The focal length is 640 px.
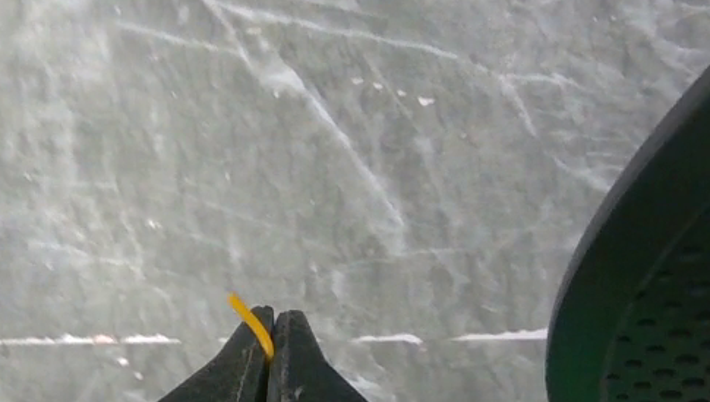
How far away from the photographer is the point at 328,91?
0.919 ft

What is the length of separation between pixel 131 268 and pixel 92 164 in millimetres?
50

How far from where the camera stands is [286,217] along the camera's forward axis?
0.268 meters

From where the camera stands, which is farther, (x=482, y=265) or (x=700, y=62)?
(x=700, y=62)

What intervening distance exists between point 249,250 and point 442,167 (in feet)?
0.291

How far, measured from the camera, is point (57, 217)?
266 mm

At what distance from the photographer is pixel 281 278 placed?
262mm

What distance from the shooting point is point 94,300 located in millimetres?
258

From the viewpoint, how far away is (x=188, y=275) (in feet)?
0.858

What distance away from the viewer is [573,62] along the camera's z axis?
285mm

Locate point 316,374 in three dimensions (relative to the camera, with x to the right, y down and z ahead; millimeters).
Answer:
(-6, 27, 96)

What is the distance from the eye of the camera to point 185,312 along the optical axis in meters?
0.258

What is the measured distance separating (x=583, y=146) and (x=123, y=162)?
196 mm

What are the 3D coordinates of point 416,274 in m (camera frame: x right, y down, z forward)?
(0.025, 0.031, 0.264)

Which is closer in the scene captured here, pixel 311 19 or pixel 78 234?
pixel 78 234

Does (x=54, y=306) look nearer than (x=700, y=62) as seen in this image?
Yes

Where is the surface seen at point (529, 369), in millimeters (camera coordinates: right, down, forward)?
(69, 68, 257)

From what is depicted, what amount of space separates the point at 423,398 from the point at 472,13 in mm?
166

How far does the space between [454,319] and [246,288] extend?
8.6 cm

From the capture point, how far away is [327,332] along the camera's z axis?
258 millimetres

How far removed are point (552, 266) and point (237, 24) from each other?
0.171m
